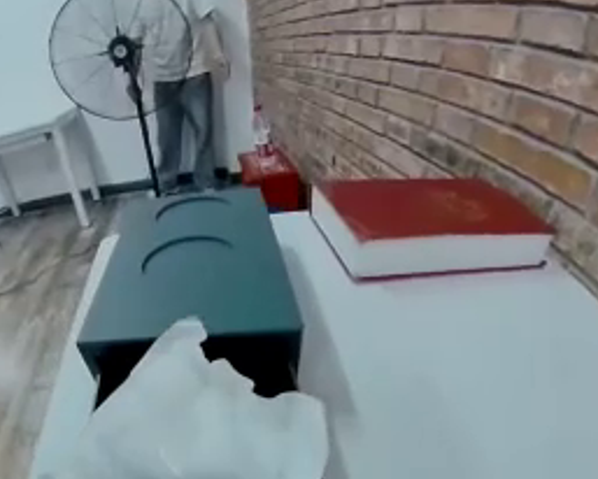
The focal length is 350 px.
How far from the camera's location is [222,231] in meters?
0.32

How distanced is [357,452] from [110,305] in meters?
0.20

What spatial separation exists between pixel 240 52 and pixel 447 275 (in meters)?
2.37

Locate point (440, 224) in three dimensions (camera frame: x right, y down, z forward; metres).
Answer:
(0.154, -0.020, 0.397)

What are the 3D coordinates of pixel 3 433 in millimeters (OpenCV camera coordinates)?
(-990, 635, 784)

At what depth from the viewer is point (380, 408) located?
243 millimetres

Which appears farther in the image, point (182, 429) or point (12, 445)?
point (12, 445)

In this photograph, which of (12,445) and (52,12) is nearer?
(12,445)

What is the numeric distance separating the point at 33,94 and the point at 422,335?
2.83 metres

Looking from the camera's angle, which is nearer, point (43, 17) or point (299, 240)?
point (299, 240)

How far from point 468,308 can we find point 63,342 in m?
1.47

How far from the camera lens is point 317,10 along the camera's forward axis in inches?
45.59

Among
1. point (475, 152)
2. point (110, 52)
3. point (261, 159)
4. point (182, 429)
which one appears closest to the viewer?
point (182, 429)

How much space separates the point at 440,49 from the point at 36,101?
8.490 feet

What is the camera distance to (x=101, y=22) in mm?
1702

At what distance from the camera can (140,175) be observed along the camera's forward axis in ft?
8.43

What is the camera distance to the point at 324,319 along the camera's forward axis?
0.32 meters

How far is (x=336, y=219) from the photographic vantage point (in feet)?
1.34

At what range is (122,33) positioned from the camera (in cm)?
178.3

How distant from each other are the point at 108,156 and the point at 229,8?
1.35 meters

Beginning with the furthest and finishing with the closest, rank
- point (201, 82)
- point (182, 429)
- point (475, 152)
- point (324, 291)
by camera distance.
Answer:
point (201, 82), point (475, 152), point (324, 291), point (182, 429)

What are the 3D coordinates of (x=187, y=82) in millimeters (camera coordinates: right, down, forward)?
(-667, -1047, 2202)

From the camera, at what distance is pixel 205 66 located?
2.23 m
